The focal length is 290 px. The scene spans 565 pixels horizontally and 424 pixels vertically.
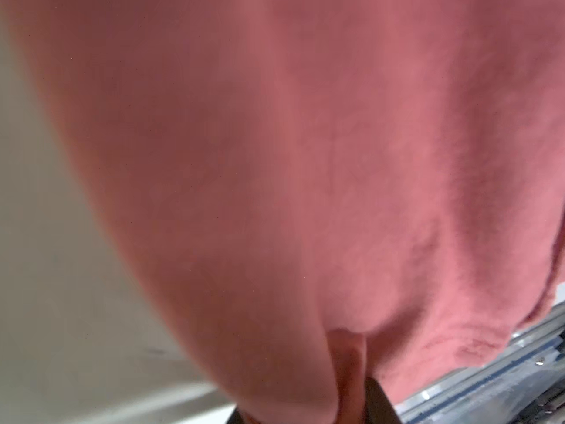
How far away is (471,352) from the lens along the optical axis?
0.122 m

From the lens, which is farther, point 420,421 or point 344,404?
point 420,421

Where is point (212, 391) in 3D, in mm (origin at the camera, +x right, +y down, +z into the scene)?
(-20, 50, 86)

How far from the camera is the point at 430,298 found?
8.6 centimetres

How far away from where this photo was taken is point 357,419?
7.5 centimetres

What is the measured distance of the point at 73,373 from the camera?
0.211 ft

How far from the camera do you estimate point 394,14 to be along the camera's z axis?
4.4 centimetres

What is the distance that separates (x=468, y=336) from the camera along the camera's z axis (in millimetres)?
115

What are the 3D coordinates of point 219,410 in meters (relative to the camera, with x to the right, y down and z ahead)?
(-0.020, 0.060, 0.094)

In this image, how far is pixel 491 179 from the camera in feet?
0.208

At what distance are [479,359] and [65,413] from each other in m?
0.154

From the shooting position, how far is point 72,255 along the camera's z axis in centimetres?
5.0

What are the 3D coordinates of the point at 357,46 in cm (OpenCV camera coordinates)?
(1.2, -2.4, 4.5)

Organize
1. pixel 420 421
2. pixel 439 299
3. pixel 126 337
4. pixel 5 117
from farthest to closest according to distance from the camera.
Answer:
pixel 420 421 > pixel 439 299 > pixel 126 337 > pixel 5 117

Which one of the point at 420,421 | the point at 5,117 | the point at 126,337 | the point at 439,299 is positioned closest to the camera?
the point at 5,117

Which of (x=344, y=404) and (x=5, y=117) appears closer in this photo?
(x=5, y=117)

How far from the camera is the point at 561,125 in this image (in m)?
0.059

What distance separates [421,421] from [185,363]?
20.8 cm

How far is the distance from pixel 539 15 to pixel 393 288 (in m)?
0.063

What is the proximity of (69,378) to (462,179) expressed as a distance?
0.094 m

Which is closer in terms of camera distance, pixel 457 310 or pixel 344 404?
pixel 344 404

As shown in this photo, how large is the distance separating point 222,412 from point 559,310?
0.249 meters

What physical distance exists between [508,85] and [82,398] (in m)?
0.109
